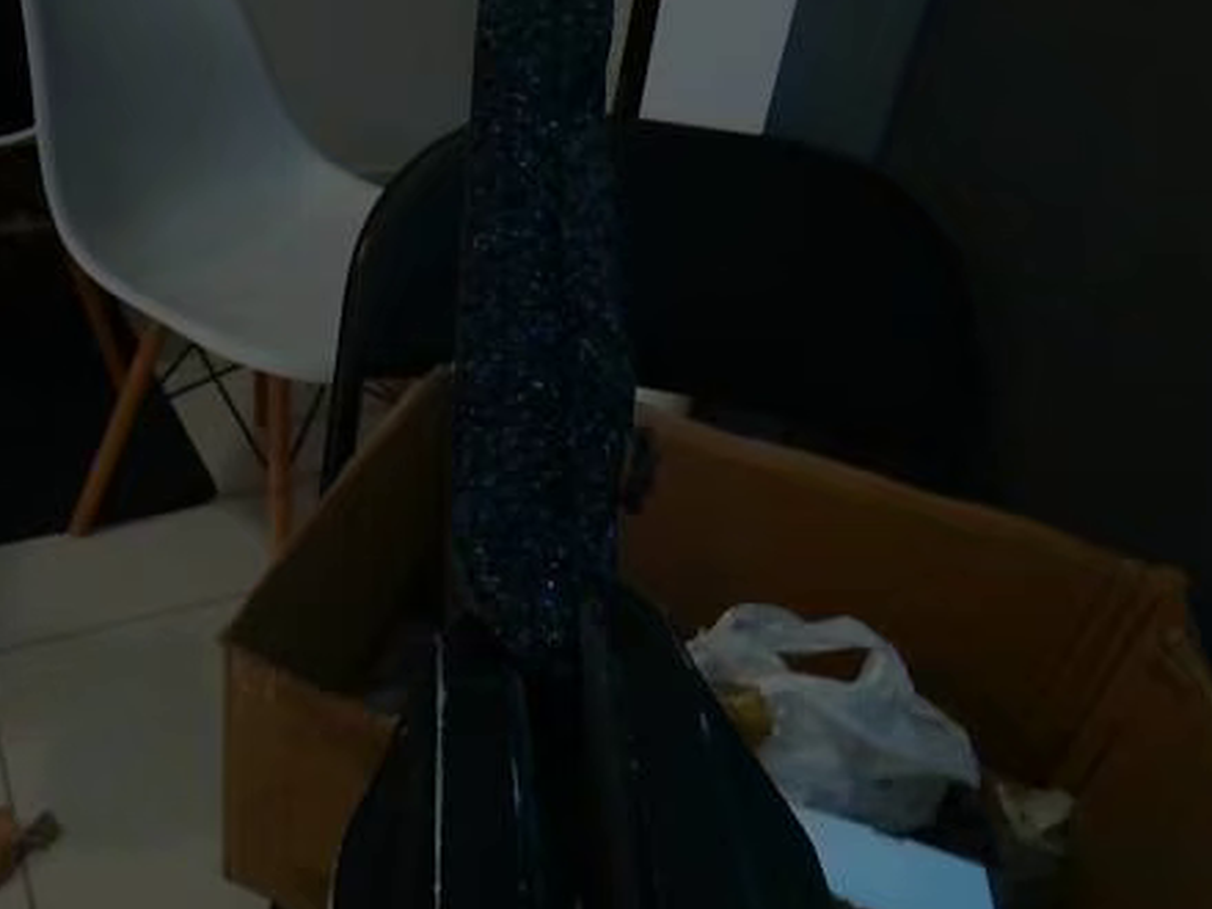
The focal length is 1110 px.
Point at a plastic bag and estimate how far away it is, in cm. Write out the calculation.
Location: (858, 747)
Edge pixels: (746, 606), (924, 824)
Apparent size = √((924 - 746)² + (824 - 606)²) = 281 px
Physical size ≈ 15.1 cm
Depth = focal length × physical size / apparent size = 1110 × 15.1 / 281 = 59.6 cm
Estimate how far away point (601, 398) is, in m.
0.110
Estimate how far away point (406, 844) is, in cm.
7.6
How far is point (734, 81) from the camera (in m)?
0.858
